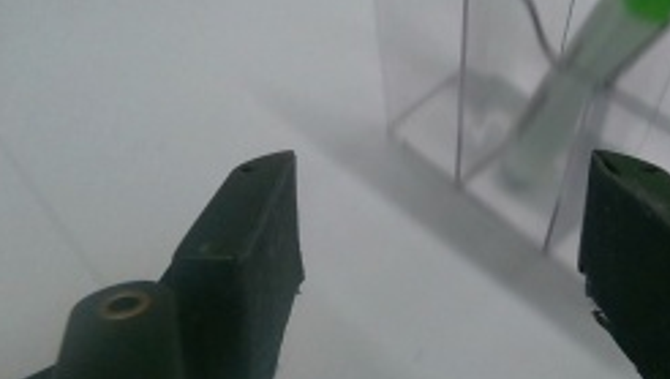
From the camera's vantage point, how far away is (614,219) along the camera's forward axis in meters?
0.09

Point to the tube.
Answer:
[589,69]

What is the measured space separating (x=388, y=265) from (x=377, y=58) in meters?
0.11

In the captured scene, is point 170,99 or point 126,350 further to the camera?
point 170,99

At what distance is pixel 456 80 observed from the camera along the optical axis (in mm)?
194

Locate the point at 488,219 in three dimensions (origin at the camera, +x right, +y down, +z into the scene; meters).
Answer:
(0.058, 0.011, 0.218)

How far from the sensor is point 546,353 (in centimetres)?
18.7

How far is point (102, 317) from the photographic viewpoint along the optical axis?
67 millimetres

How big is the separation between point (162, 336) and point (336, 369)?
0.456 feet

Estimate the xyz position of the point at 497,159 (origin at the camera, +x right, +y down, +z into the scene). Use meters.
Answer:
(0.060, -0.011, 0.213)

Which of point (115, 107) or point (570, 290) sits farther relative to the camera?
point (115, 107)

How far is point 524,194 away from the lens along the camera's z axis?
21.2 centimetres

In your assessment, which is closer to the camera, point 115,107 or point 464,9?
point 464,9

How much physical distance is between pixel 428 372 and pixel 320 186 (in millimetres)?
84

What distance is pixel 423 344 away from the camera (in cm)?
19.5

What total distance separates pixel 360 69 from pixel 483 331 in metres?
0.13

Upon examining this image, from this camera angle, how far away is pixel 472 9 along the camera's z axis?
0.561ft

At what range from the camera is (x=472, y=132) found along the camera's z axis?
207 mm

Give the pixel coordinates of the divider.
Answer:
[521,42]
